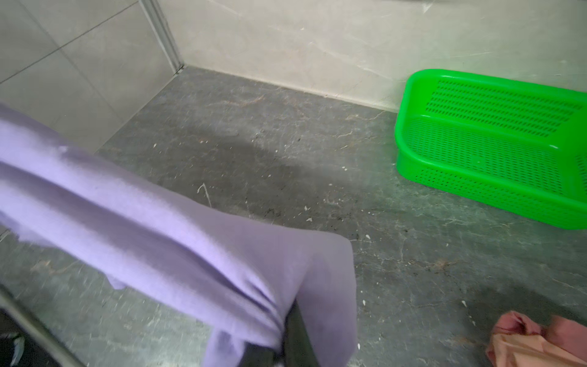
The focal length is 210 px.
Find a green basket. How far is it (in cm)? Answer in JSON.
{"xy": [492, 136], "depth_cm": 46.4}
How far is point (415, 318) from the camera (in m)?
0.313
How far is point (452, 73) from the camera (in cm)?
44.2
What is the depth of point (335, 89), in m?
0.586
